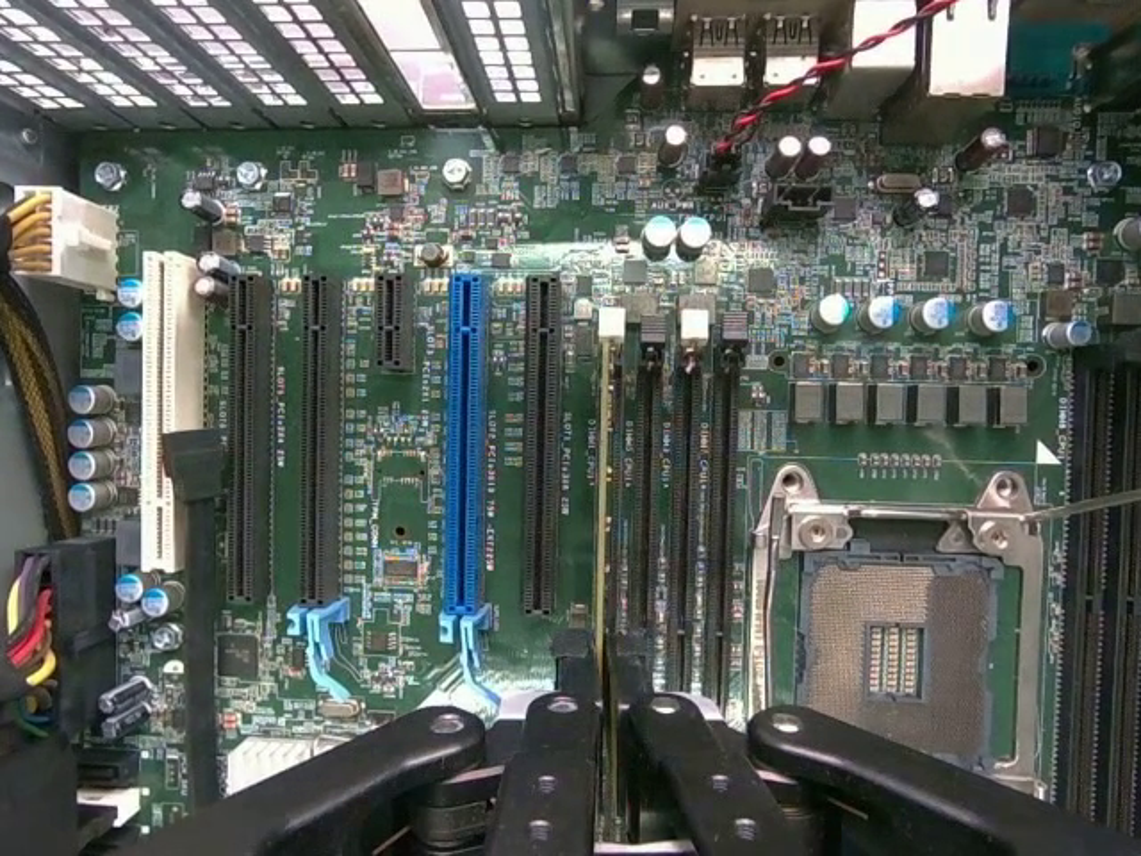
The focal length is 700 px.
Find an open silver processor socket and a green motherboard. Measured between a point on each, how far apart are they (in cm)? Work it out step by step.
Open silver processor socket: pixel (890, 642), depth ~ 18.7 cm
Green motherboard: pixel (858, 232), depth ~ 18.7 cm
Gap in the image plane ~ 11.0 cm
Depth gap = 18.7 - 18.7 = 0.0 cm
Distance = sqrt(gap in the image plane**2 + depth gap**2) = sqrt(11.0**2 + 0.0**2) = 11.0 cm
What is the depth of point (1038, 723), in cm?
18.6
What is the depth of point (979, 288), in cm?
18.6
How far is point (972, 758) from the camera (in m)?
0.19
